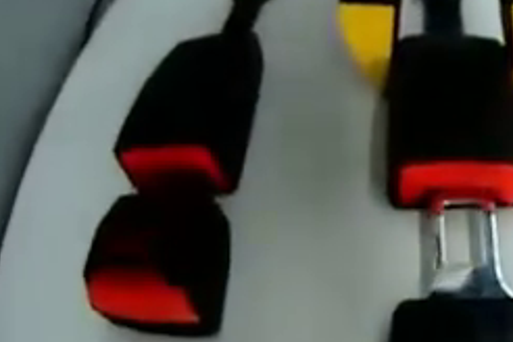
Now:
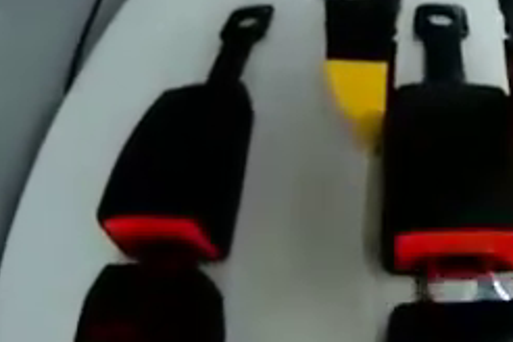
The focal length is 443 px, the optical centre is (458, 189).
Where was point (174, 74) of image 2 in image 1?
[188, 27]
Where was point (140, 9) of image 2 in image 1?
out of view
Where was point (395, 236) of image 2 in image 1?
[399, 170]
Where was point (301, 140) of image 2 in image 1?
[309, 87]
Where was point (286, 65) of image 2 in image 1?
[296, 21]
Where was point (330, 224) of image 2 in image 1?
[335, 161]
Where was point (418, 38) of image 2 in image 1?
out of view
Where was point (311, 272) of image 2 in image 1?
[316, 205]
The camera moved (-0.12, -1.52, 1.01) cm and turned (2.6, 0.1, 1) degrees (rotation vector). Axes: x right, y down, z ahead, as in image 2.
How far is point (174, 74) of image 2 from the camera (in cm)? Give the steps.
Same point in image 1: (188, 27)
Lens distortion: too large to triangulate
Estimated depth ~ 19.4 cm
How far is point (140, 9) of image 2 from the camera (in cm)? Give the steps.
Same point in image 1: out of view, so can't triangulate
Estimated depth ~ 22.3 cm
